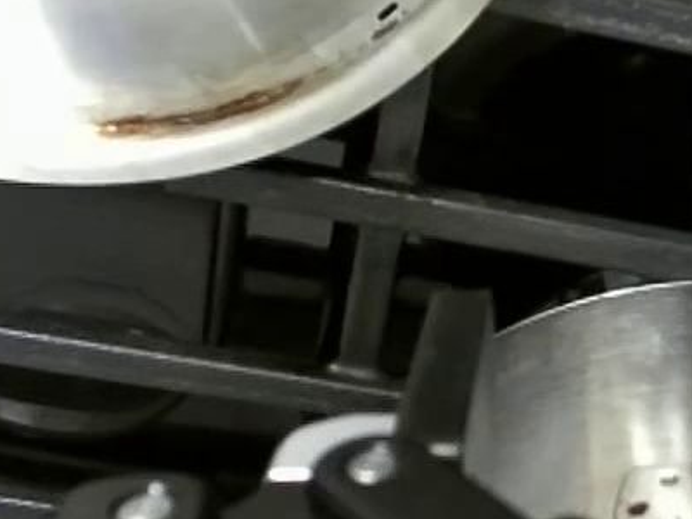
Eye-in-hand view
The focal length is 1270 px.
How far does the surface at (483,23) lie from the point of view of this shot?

0.241 m

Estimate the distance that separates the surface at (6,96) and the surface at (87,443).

0.111 m

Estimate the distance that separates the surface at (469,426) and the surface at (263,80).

0.122 m

